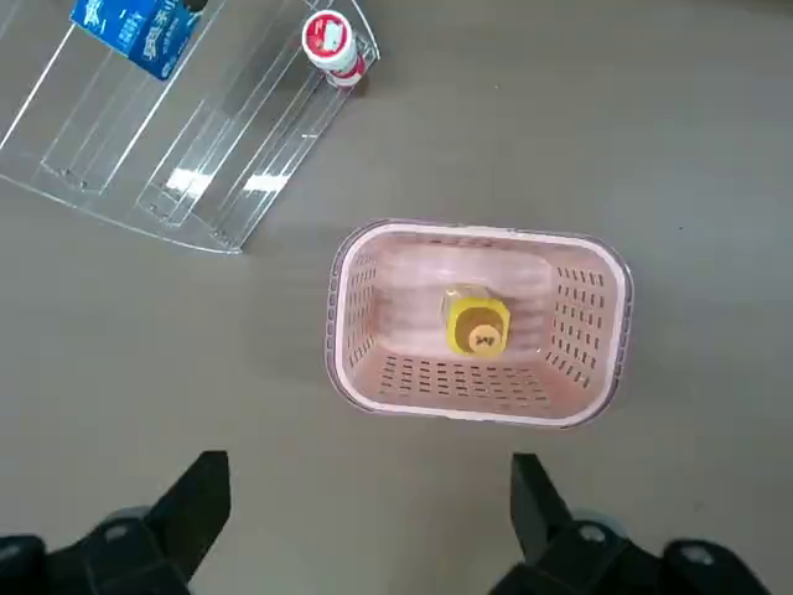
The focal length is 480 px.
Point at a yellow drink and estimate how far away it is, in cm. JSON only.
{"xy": [477, 327], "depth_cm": 43.3}
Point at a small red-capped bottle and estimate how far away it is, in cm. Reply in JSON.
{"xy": [332, 42], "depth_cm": 50.1}
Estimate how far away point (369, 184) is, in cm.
63.8
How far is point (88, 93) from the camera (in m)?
0.62
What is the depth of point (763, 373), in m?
0.65
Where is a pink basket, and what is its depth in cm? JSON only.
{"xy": [471, 394], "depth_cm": 55.2}
